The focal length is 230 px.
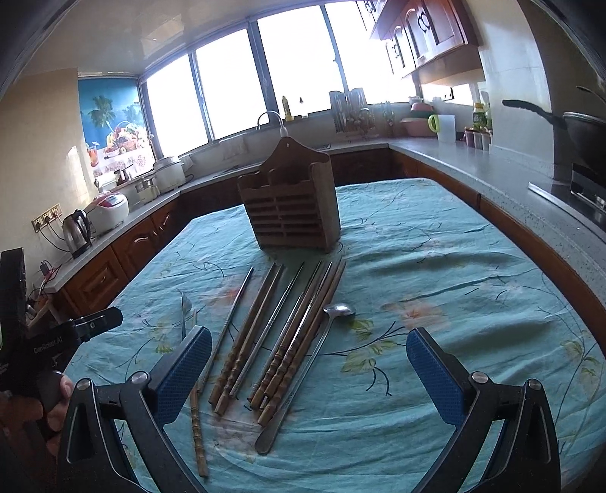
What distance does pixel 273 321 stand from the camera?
257 millimetres

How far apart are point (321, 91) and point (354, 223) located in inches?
70.48

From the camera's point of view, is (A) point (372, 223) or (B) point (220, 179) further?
(B) point (220, 179)

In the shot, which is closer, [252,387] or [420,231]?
[252,387]

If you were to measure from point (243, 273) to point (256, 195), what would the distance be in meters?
0.13

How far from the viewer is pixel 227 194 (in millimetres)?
1425

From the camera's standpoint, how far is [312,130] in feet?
5.30

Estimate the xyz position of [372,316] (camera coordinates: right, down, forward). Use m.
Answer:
(0.068, 0.058, 0.232)

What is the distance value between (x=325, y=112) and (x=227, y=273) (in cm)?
166.8

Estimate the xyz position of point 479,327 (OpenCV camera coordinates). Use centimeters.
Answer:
(16.5, 6.5, 17.4)

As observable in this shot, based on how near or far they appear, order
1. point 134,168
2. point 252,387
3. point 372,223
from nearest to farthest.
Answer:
1. point 252,387
2. point 372,223
3. point 134,168

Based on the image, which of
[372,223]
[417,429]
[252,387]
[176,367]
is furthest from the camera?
[372,223]

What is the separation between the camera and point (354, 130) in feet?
4.81

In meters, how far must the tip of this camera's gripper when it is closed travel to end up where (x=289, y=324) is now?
0.12

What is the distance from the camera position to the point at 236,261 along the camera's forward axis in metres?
0.41

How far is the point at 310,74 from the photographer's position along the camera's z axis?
1.53 m

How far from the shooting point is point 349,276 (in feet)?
0.98

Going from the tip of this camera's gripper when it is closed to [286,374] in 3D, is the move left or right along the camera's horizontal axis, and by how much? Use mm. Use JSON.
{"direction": "left", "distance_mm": 20}

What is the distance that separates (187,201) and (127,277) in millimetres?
729

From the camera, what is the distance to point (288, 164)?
373mm

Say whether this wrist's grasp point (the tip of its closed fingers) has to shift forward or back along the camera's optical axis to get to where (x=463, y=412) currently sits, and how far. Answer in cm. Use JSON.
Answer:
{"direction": "back", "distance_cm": 7.9}

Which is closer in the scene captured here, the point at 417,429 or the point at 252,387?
the point at 417,429

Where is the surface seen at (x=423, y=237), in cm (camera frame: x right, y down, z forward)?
(18.2, -3.5, 33.4)

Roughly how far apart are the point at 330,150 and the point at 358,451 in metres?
1.35

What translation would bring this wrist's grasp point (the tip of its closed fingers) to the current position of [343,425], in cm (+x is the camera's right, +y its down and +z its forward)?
(2.6, 8.7, 1.2)

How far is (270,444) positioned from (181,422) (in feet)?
0.30

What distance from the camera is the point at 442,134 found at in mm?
972
